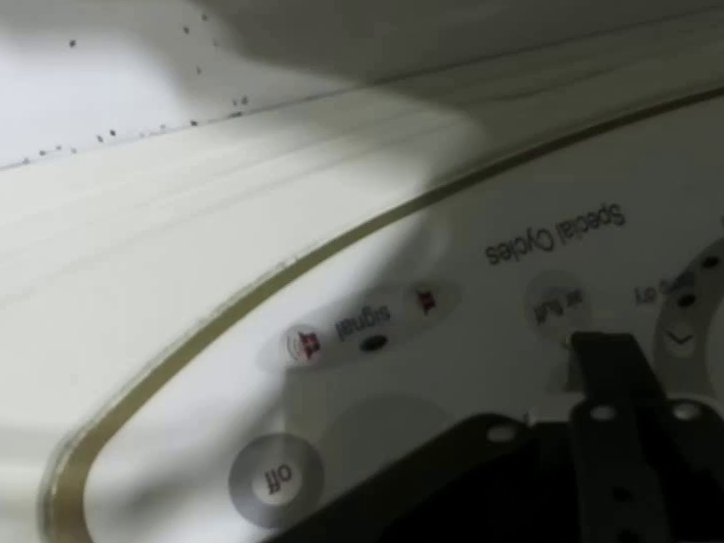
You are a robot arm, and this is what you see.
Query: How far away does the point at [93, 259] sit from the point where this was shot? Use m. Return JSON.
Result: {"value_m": 0.161}
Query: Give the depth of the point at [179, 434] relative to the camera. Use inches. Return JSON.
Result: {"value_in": 6.2}
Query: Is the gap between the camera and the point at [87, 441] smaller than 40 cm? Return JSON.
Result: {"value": true}
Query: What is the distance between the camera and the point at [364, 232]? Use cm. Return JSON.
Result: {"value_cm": 17.3}
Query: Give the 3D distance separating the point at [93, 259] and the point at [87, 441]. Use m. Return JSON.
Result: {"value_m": 0.037}
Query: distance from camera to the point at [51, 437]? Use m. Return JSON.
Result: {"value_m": 0.152}
